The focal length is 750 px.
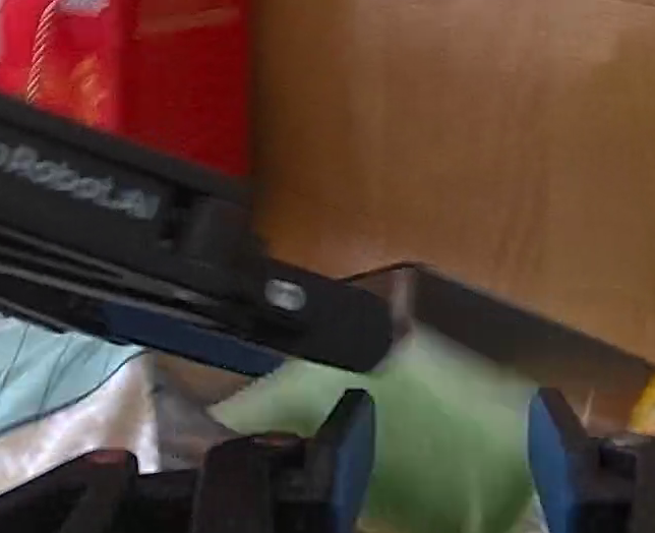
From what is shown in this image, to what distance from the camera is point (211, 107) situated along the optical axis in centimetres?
41.8

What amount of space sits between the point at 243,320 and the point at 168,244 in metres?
0.03

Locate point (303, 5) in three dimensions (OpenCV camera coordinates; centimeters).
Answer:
(-1.6, -14.3, 40.0)

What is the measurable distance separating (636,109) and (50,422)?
296 millimetres

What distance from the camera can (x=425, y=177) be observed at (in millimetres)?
395

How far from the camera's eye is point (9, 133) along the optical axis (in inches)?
4.36

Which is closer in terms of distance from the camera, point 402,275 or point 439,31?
point 402,275

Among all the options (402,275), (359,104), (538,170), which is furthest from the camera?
(359,104)

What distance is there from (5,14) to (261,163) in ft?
0.59

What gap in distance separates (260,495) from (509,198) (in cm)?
30.8

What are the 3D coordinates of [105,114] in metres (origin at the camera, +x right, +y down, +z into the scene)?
(-0.115, -0.076, 0.371)

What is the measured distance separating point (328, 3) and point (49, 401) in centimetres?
24.7

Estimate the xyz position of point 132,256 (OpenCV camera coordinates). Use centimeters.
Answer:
(-3.3, -0.1, 12.5)

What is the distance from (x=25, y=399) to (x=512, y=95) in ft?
0.89

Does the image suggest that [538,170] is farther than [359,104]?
No

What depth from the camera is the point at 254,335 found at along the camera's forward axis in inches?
6.11

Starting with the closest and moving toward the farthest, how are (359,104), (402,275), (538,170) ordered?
(402,275), (538,170), (359,104)

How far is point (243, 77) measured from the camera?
0.43 meters

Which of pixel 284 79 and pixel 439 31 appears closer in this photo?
pixel 439 31

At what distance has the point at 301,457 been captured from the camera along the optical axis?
102mm

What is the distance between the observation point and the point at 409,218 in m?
0.41

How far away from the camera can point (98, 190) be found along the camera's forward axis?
12.0cm

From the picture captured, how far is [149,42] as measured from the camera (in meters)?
0.37
